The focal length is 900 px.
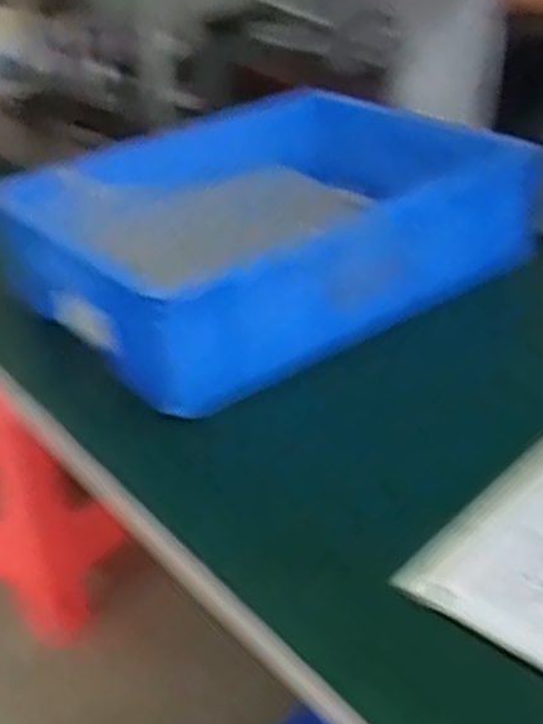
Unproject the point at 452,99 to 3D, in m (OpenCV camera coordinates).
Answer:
(0.203, -0.297, 1.020)

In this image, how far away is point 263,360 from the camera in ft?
2.209

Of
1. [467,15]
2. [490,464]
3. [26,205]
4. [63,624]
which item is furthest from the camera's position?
[63,624]

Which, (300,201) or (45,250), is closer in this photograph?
(45,250)

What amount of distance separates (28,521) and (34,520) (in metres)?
0.010

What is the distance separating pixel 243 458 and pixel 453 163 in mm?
351

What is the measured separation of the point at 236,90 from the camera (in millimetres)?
1304

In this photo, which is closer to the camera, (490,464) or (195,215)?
(490,464)

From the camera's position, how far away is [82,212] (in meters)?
0.754

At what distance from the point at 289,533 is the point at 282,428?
0.075m

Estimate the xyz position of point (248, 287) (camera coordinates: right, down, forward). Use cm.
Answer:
(-1.7, -5.5, 66.4)

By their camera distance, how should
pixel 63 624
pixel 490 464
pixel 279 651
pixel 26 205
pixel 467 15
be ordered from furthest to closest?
pixel 63 624 > pixel 467 15 > pixel 26 205 > pixel 490 464 > pixel 279 651

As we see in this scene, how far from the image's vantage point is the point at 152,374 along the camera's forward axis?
0.649m

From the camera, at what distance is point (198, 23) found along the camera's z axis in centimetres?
150.7

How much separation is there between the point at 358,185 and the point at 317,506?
1.156 feet

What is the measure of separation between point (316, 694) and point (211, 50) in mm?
1269

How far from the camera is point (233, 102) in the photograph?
1304 millimetres

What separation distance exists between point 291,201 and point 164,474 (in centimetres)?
31.1

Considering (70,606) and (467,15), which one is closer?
(467,15)

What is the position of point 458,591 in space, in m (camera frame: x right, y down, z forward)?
(0.099, 0.122, 0.499)

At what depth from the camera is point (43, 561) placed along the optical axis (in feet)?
4.343

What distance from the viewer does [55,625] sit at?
127.2cm

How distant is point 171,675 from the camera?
116.7cm
